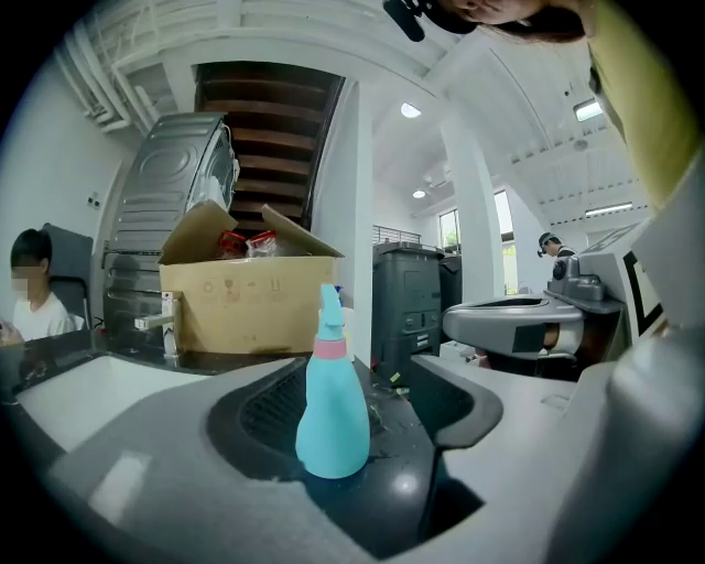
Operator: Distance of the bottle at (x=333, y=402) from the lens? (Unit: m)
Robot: Somewhere near 0.127 metres.
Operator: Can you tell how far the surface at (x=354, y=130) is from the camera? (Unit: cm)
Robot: Around 85.3 centimetres.
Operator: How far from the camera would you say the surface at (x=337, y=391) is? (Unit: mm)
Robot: Approximately 130 millimetres.
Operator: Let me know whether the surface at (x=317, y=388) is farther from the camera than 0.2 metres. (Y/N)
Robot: N
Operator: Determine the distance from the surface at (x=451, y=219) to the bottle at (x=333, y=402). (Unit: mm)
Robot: Approximately 8039 millimetres.
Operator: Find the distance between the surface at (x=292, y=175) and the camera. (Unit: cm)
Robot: I'd estimate 157.0 centimetres.
